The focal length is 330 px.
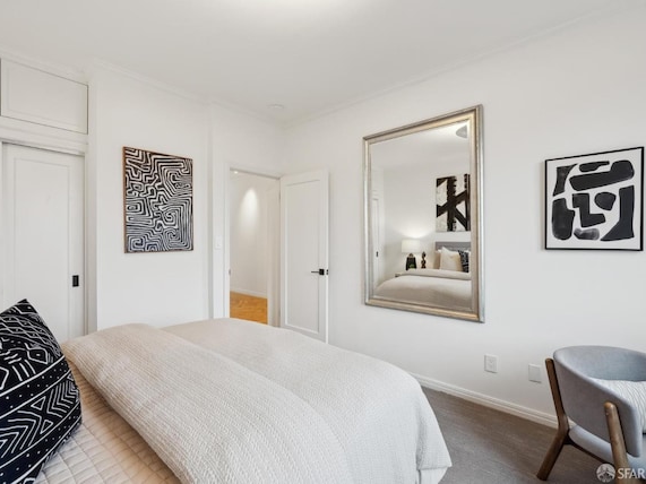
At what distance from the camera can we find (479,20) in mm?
2131

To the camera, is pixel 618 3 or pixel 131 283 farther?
pixel 131 283

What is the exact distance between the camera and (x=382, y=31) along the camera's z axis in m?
2.21

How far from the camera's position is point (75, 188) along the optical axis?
2.66m

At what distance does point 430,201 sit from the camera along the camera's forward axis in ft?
9.15

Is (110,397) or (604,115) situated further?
(604,115)

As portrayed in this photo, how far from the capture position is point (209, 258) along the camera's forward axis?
3220 millimetres

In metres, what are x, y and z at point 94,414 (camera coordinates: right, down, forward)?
(-0.78, 0.59, 1.09)

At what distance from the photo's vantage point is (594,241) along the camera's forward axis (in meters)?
2.09

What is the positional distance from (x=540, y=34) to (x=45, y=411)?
3.16 meters

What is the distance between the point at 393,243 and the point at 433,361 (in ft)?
3.46

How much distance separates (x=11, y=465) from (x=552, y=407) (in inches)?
109

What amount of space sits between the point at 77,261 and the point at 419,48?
3155 millimetres

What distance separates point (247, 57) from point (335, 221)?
1.68 m

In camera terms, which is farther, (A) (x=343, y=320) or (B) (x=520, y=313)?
(A) (x=343, y=320)

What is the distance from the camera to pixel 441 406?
2.50 meters

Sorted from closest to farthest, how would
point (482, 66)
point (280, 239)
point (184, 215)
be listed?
point (482, 66) < point (184, 215) < point (280, 239)

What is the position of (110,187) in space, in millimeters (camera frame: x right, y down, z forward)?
(-1723, -444, 2603)

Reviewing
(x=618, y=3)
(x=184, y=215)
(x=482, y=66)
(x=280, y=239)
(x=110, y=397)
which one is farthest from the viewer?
(x=280, y=239)

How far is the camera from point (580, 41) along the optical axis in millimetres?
2139

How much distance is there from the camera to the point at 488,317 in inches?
98.8

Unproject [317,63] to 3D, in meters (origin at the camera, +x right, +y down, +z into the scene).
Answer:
(-0.05, -1.41, 2.61)

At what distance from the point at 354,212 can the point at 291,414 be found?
250 centimetres
